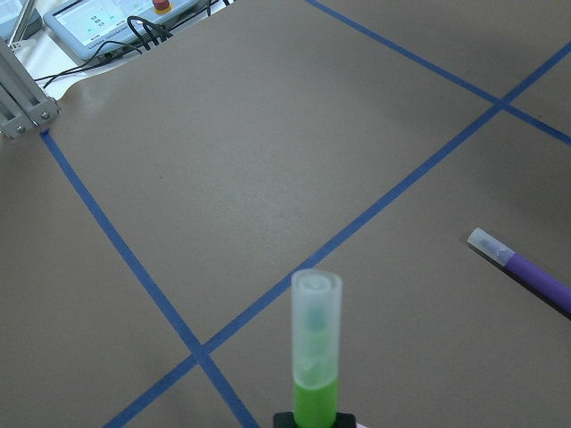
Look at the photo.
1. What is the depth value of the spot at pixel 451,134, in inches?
16.9 in
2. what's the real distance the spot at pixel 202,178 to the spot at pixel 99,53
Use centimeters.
44.4 cm
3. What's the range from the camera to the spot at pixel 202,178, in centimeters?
43.9 cm
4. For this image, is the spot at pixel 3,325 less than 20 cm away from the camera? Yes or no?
no
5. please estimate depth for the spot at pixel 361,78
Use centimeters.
49.1 cm
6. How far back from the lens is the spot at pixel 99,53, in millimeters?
724 mm
